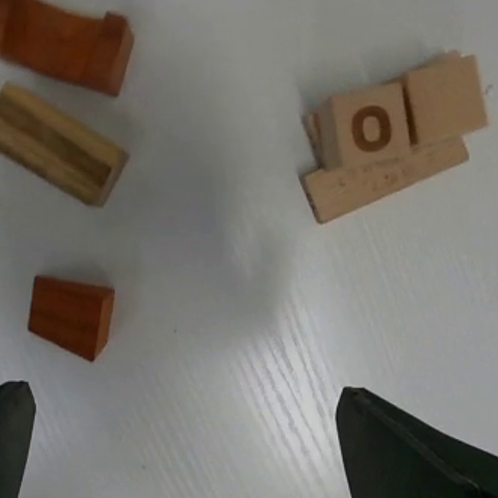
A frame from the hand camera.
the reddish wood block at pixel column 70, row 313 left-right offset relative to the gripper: Left by 53 mm
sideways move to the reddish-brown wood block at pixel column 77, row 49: Left by 47 mm
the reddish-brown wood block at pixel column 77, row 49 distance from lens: 271 mm
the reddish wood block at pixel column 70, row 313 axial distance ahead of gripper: 105 mm
